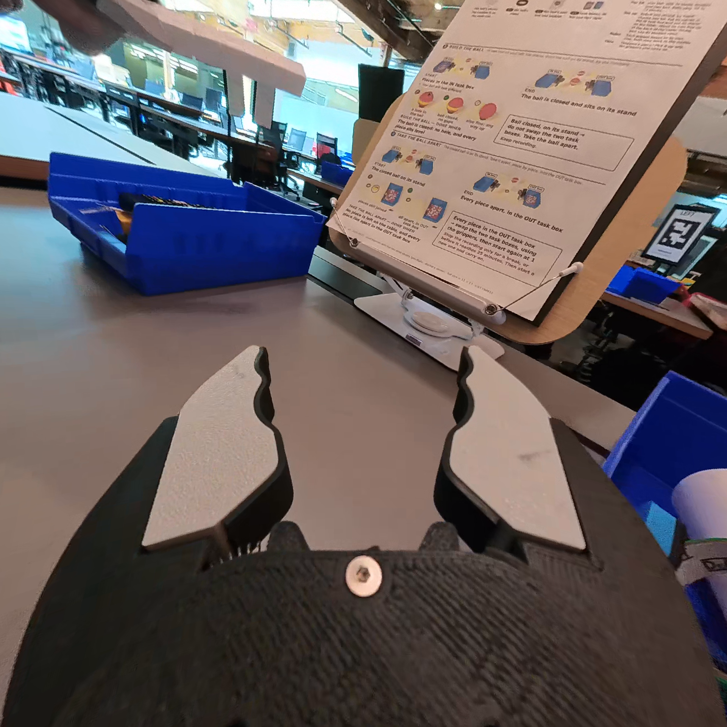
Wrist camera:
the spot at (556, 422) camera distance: 86 mm
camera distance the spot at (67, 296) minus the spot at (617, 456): 150 mm
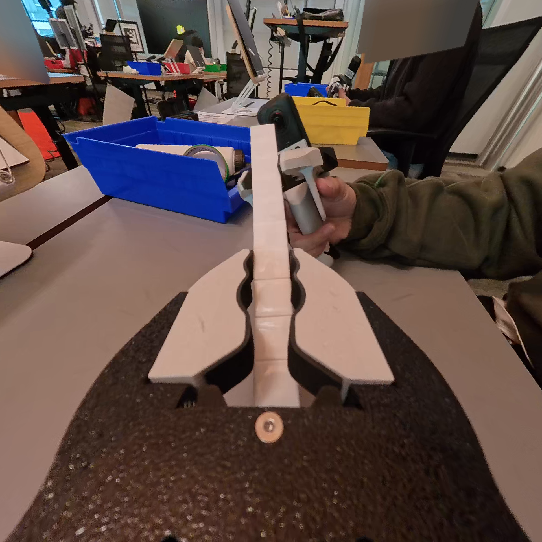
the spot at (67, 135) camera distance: 368 mm
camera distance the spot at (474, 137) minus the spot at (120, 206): 2712 mm
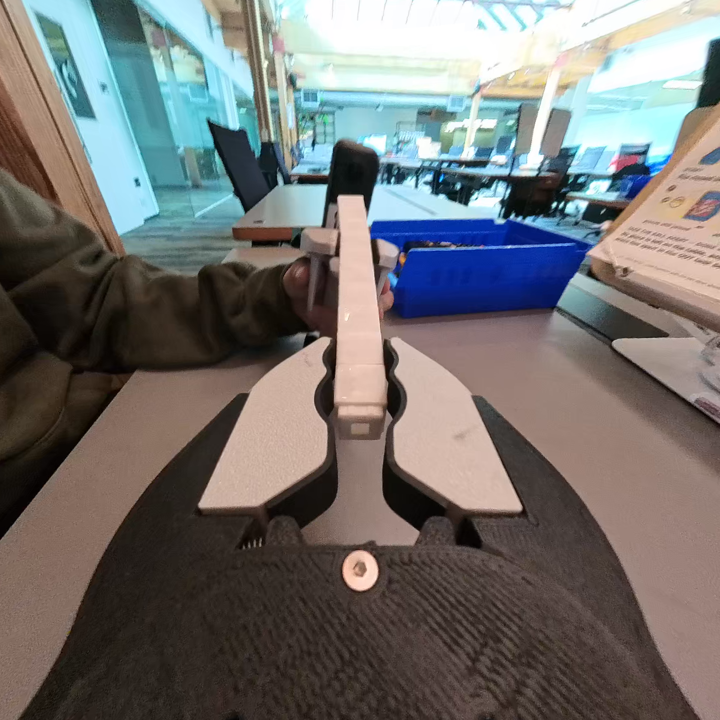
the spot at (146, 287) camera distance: 326 mm
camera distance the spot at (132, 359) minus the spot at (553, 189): -2816 mm
